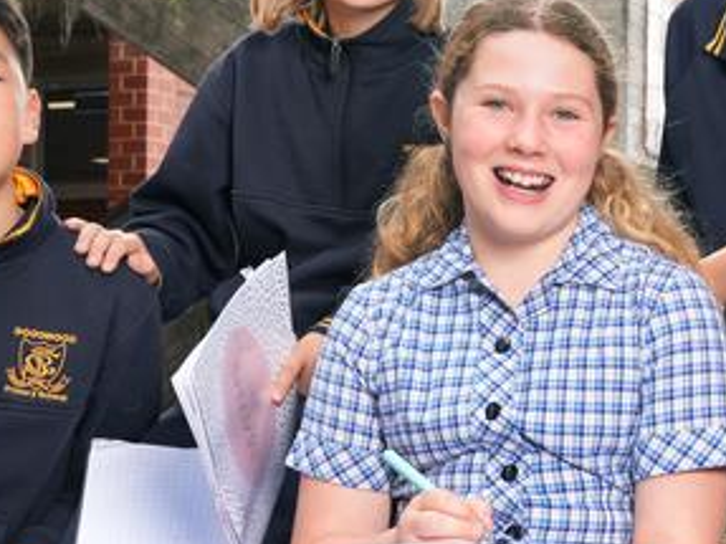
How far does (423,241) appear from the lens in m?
2.78

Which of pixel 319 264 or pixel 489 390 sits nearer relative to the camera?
pixel 489 390

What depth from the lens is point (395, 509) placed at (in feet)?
8.38

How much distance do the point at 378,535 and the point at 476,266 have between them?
390mm

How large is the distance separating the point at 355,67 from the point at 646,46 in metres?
5.32

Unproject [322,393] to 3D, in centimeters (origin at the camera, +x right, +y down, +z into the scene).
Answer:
(-5, 16, 257)

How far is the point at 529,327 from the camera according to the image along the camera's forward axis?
2.55m

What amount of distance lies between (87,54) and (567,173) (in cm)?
1197

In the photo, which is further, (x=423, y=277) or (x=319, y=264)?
(x=319, y=264)

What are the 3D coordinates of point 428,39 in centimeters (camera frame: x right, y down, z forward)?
(12, -41, 343)

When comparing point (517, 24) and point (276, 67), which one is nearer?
point (517, 24)

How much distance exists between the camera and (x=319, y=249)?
3351 mm

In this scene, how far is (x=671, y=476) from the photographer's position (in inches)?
93.6

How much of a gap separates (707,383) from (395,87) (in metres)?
1.12

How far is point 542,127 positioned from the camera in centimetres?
259

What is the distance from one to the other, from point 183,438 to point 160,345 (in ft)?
0.51

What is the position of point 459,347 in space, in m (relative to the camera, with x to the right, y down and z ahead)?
(0.13, 0.10, 2.54)

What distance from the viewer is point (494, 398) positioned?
8.16ft

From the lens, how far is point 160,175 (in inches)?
136

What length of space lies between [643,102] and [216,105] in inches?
209

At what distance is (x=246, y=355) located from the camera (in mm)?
2680
